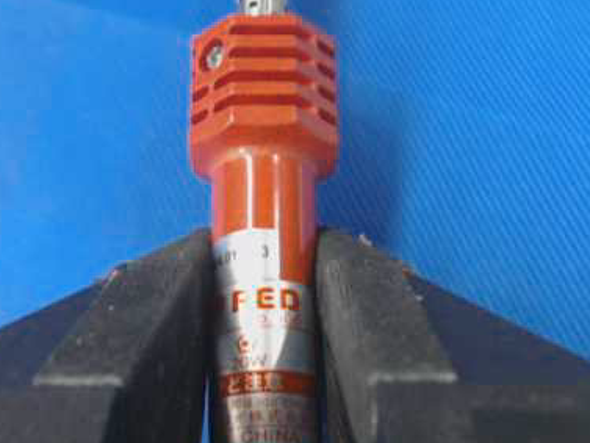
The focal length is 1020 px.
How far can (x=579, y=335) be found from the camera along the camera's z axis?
16.8 centimetres

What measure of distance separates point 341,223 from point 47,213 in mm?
52

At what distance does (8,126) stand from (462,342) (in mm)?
118

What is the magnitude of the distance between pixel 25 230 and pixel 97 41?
40 mm

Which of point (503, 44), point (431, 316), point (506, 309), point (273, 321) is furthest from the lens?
point (503, 44)

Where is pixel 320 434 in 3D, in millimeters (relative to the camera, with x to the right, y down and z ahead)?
(4, 31, 149)

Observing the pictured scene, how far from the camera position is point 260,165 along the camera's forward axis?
0.505 ft

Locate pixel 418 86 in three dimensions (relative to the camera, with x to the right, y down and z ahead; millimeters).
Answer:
(23, -25, 188)

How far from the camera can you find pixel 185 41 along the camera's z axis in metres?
0.194

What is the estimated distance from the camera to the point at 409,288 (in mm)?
115

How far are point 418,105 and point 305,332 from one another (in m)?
0.056

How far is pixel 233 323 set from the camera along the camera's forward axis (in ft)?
0.490

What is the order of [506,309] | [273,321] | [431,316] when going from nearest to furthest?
[431,316] → [273,321] → [506,309]

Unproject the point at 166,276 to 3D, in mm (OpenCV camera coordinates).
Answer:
(-16, 7, 126)

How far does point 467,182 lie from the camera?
0.180 m

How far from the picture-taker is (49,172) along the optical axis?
0.601ft

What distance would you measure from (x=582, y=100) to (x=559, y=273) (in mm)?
35

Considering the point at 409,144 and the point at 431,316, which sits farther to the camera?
the point at 409,144

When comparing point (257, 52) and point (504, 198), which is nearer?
point (257, 52)

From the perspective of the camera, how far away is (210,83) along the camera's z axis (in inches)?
6.13

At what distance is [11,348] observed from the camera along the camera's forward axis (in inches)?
3.73

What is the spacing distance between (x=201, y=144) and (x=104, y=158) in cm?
3.5

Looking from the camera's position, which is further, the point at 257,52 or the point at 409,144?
the point at 409,144
